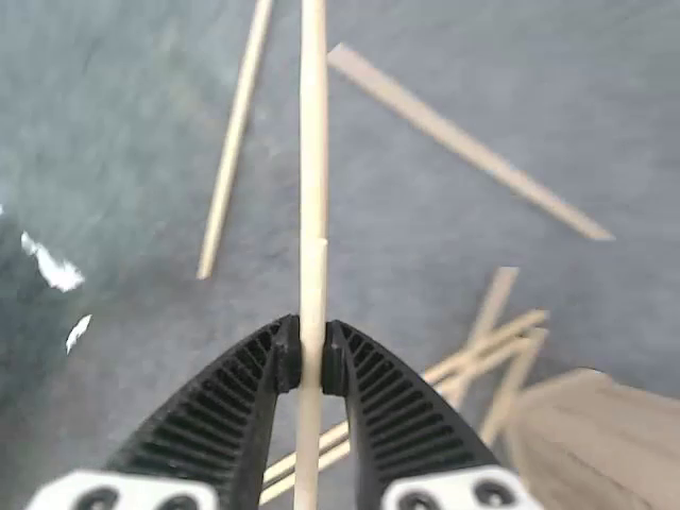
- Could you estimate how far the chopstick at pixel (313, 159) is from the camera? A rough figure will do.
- That's 0.11 meters.
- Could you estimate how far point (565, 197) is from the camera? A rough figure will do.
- That's 0.29 meters.
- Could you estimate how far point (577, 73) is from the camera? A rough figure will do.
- That's 0.29 meters.
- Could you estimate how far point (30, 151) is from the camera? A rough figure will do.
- That's 0.25 meters.
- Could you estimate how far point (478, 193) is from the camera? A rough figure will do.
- That's 0.28 meters.
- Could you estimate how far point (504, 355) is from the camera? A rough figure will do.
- That's 0.28 meters.
